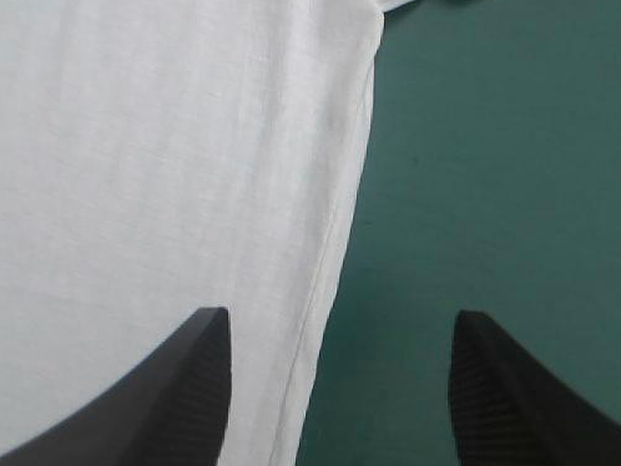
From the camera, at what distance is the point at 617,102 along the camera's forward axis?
286 mm

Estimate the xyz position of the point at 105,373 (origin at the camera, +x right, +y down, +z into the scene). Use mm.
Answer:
(-87, 59, 271)

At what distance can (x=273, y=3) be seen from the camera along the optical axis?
0.923 ft

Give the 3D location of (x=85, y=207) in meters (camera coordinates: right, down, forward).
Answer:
(-0.099, -0.012, 0.276)

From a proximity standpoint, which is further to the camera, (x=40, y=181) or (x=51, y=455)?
(x=40, y=181)

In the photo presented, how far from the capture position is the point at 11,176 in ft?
0.90

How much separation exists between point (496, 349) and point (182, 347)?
2.01 inches

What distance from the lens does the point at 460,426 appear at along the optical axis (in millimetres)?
116

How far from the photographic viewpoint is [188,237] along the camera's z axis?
274 mm

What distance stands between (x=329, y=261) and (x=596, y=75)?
0.16 metres

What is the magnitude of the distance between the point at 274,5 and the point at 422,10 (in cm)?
7.0

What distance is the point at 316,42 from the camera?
0.28 meters

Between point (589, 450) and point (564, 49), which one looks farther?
point (564, 49)

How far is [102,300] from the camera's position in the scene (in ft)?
0.90

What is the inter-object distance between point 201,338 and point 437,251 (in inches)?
7.53

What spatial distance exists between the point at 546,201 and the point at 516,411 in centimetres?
21.6

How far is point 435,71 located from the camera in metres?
0.28

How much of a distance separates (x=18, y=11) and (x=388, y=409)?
0.792 ft

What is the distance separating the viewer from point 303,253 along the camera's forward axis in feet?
0.90

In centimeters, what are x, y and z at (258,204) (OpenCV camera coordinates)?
(-2.3, -1.3, 27.4)

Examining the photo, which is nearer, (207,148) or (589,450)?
(589,450)
